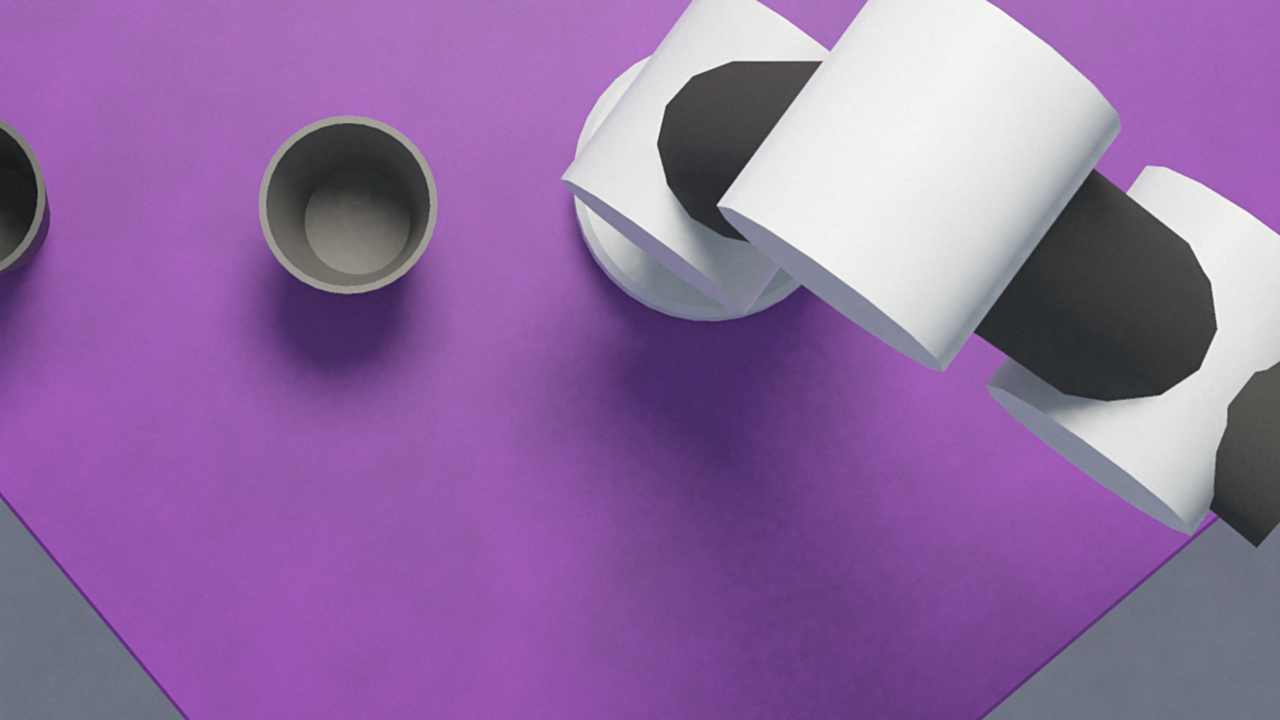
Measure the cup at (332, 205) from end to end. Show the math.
Physical span ≈ 7.4 cm
Endpoints: (259, 205), (436, 205)
Apparent span = 436 − 259 = 177 px
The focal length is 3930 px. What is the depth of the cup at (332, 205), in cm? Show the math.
Distance from the camera = focal length × physical span ÷ apparent span = 3930 × 7.4 ÷ 177 = 164.3 cm
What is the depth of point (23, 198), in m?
1.731
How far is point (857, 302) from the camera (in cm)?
127.2
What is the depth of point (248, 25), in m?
1.742
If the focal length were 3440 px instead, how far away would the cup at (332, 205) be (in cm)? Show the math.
Distance from the camera = focal length × physical span ÷ apparent span = 3440 × 7.4 ÷ 177 = 143.8 cm
